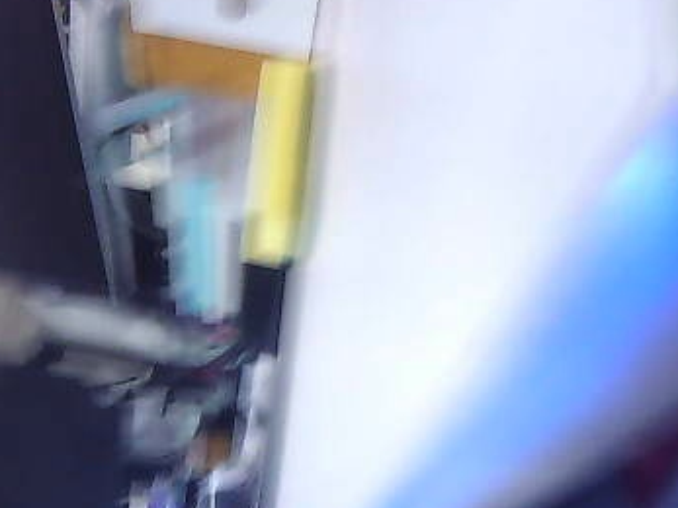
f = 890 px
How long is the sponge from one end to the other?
11.8 centimetres.
